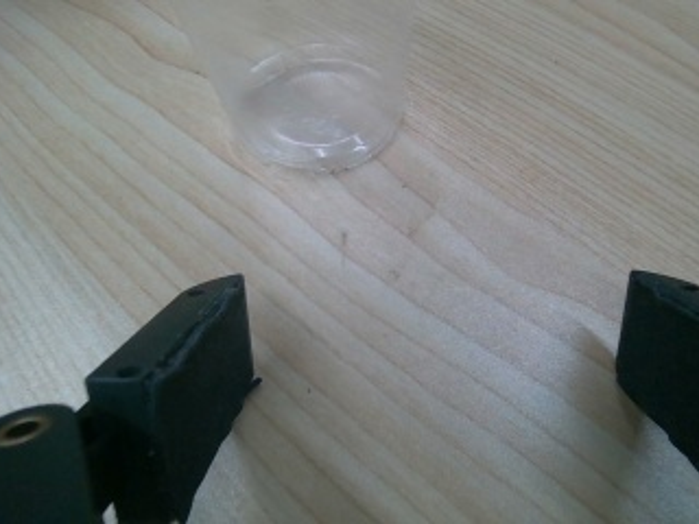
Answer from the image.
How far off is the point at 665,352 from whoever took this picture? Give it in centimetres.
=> 7.0
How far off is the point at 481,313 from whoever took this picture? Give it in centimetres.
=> 10.4
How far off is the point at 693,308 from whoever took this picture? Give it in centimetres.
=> 6.5
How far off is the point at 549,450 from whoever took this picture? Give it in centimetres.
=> 8.9
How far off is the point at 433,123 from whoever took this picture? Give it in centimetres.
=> 13.5
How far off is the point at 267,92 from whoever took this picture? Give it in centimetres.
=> 14.4
